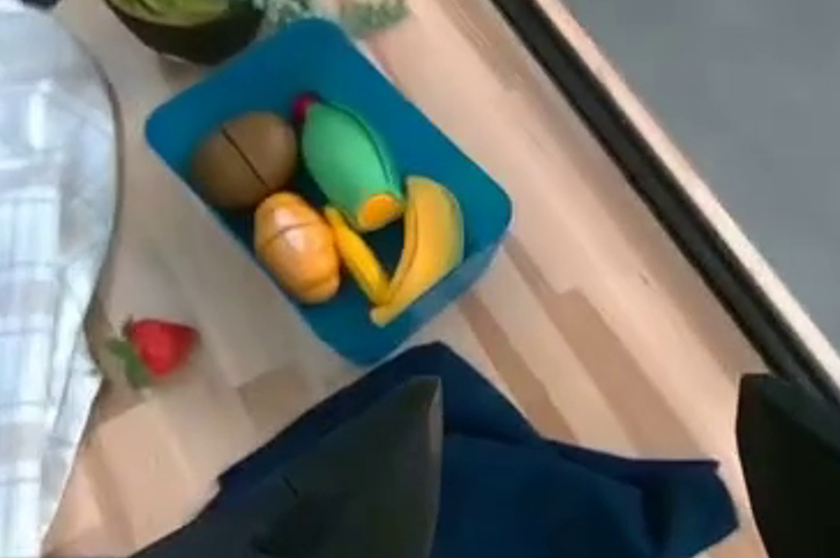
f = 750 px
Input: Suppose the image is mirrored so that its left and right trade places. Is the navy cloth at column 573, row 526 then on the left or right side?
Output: Left.
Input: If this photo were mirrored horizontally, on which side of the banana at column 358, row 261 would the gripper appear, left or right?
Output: Left.
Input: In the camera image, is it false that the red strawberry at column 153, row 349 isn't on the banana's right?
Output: No.
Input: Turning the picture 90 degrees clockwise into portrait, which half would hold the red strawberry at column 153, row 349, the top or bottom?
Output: Top.
